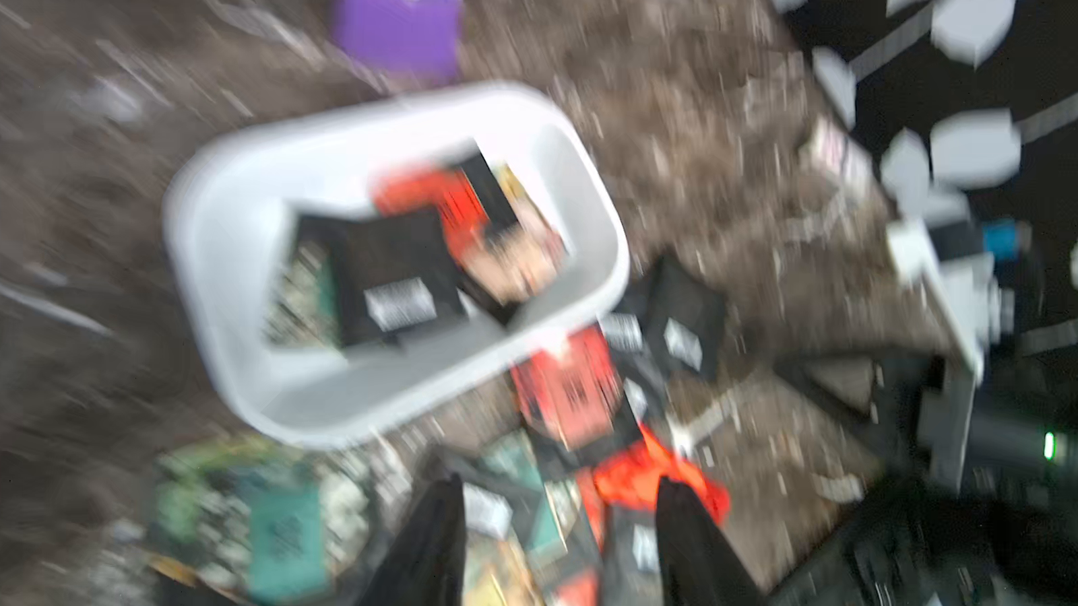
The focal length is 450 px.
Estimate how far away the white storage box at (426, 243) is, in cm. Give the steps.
Physical size ≈ 24.6 cm
Edges: (191, 322), (602, 185)
Size in the image = √((602 - 191)² + (322 - 185)²) = 433 px
Distance = focal length × physical size / size in the image = 450 × 24.6 / 433 = 25.6 cm
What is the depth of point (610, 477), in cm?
31.2
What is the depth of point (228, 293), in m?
0.25
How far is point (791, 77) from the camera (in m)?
0.58
